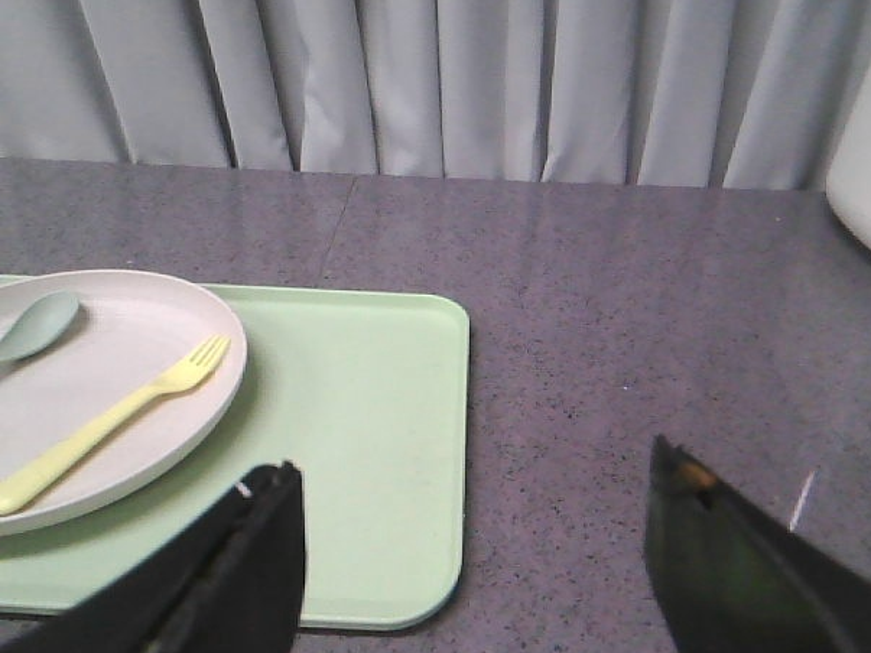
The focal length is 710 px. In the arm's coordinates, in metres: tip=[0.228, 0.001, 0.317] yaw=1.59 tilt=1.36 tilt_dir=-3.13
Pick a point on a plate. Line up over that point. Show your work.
Plate: pixel (146, 325)
Going straight down, the gripper lands: below the picture
Gap right in the picture ~ -0.220 m
Gap up in the picture ~ 0.333 m
Picture right, in the arm's axes = (cos(yaw), sin(yaw)) = (cos(1.59), sin(1.59)) = (-0.019, 1.000)
Picture up, in the arm's axes = (-sin(yaw), cos(yaw)) = (-1.000, -0.019)
Move = gap right * picture right + gap up * picture up = -0.220 * (-0.019, 1.000) + 0.333 * (-1.000, -0.019) = (-0.329, -0.226) m
Goal = tip + move = (0.228, 0.001) + (-0.329, -0.226) = (-0.101, -0.225) m
Length of the move = sqrt((-0.329)**2 + (-0.226)**2) = 0.399 m
Lined up before moving (within 0.02 m)? 0.399 >= 0.02, so no
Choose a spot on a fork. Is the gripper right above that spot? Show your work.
Fork: pixel (123, 408)
Going straight down, the gripper lands: below the picture
Gap right in the picture ~ -0.202 m
Gap up in the picture ~ 0.248 m
Picture right, in the arm's axes = (cos(yaw), sin(yaw)) = (cos(1.59), sin(1.59)) = (-0.019, 1.000)
Picture up, in the arm's axes = (-sin(yaw), cos(yaw)) = (-1.000, -0.019)
Move = gap right * picture right + gap up * picture up = -0.202 * (-0.019, 1.000) + 0.248 * (-1.000, -0.019) = (-0.244, -0.207) m
Goal = tip + move = (0.228, 0.001) + (-0.244, -0.207) = (-0.016, -0.206) m
Length of the move = sqrt((-0.244)**2 + (-0.207)**2) = 0.320 m
Lined up (within 0.02 m)? 0.320 >= 0.02, so no
